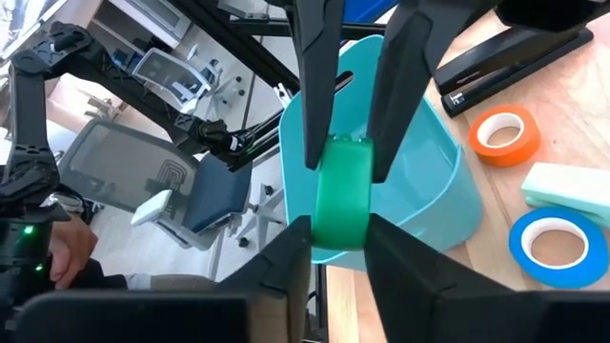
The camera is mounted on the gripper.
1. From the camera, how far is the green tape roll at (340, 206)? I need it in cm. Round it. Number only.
10
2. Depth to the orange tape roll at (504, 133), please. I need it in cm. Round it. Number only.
34
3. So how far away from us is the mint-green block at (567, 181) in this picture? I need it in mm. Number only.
244
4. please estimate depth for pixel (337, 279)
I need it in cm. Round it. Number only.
40
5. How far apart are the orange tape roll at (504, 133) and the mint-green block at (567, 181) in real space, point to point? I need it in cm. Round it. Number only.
11
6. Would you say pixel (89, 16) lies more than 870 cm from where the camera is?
No
